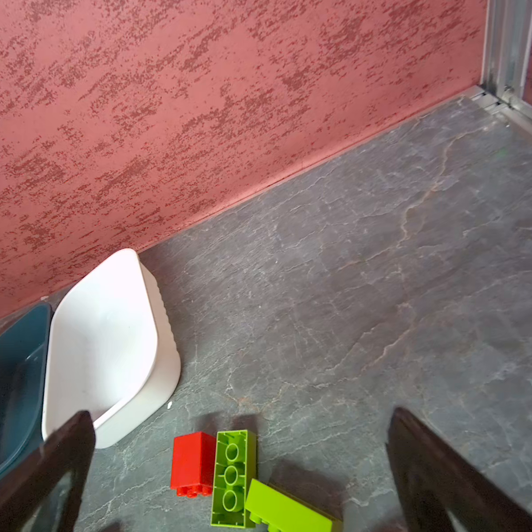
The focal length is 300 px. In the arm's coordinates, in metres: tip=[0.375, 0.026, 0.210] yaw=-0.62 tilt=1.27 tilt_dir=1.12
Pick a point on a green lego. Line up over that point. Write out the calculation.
Green lego: at (237, 442)
Going straight down, the gripper lands at: (364, 504)
Error right in the picture ≈ -0.099 m
Error up in the picture ≈ 0.048 m
Picture right, in the arm's axes = (cos(yaw), sin(yaw)) = (cos(-0.62), sin(-0.62)) = (0.814, -0.581)
Picture up, in the arm's axes = (-sin(yaw), cos(yaw)) = (0.581, 0.814)
Move = error right × picture right + error up × picture up = -0.099 × (0.814, -0.581) + 0.048 × (0.581, 0.814) = (-0.053, 0.097) m
New position = tip + move = (0.375, 0.026) + (-0.053, 0.097) = (0.322, 0.123) m
Distance to move = √((-0.053)² + 0.097²) = 0.111 m
Lined up before the move (within 0.02 m)? 0.111 ≥ 0.02, so no
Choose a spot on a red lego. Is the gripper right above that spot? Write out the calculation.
Red lego: at (193, 468)
Going straight down, the gripper lands at: (364, 504)
Error right in the picture ≈ -0.132 m
Error up in the picture ≈ 0.029 m
Picture right, in the arm's axes = (cos(yaw), sin(yaw)) = (cos(-0.62), sin(-0.62)) = (0.814, -0.581)
Picture up, in the arm's axes = (-sin(yaw), cos(yaw)) = (0.581, 0.814)
Move = error right × picture right + error up × picture up = -0.132 × (0.814, -0.581) + 0.029 × (0.581, 0.814) = (-0.091, 0.100) m
New position = tip + move = (0.375, 0.026) + (-0.091, 0.100) = (0.284, 0.126) m
Distance to move = √((-0.091)² + 0.100²) = 0.135 m
Lined up (within 0.02 m)? 0.135 ≥ 0.02, so no
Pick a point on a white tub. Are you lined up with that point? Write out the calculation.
White tub: at (113, 362)
Going straight down, the gripper lands at: (364, 504)
Error right in the picture ≈ -0.300 m
Error up in the picture ≈ 0.168 m
Picture right, in the arm's axes = (cos(yaw), sin(yaw)) = (cos(-0.62), sin(-0.62)) = (0.814, -0.581)
Picture up, in the arm's axes = (-sin(yaw), cos(yaw)) = (0.581, 0.814)
Move = error right × picture right + error up × picture up = -0.300 × (0.814, -0.581) + 0.168 × (0.581, 0.814) = (-0.147, 0.311) m
New position = tip + move = (0.375, 0.026) + (-0.147, 0.311) = (0.228, 0.337) m
Distance to move = √((-0.147)² + 0.311²) = 0.344 m
Lined up (within 0.02 m)? 0.344 ≥ 0.02, so no
